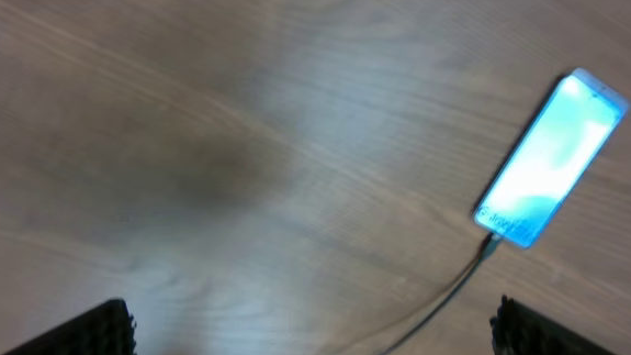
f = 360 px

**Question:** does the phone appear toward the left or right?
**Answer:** Right

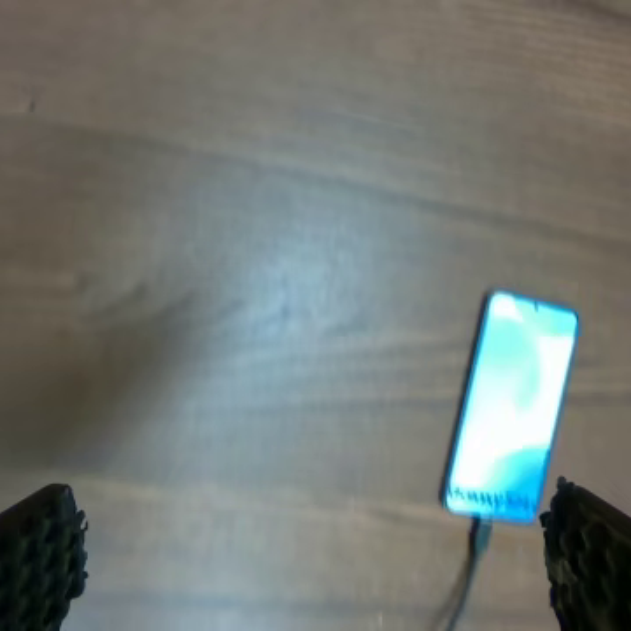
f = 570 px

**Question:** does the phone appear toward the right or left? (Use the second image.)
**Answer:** Right

